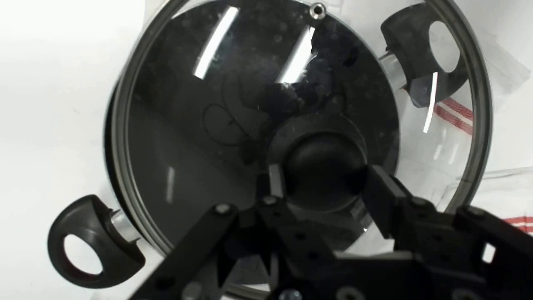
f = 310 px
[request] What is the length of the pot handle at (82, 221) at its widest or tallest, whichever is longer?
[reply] 80 mm
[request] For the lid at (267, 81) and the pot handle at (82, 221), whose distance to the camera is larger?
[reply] The pot handle
